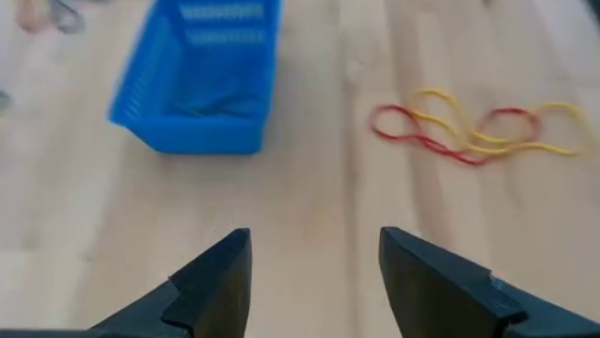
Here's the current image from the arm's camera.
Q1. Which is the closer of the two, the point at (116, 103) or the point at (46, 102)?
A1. The point at (116, 103) is closer.

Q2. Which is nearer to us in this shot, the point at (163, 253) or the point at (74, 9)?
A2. The point at (163, 253), by the look of it.

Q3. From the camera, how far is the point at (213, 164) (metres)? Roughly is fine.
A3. Maybe 0.31 m.

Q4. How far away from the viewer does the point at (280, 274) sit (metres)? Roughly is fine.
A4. The point at (280, 274) sits about 0.26 m away.

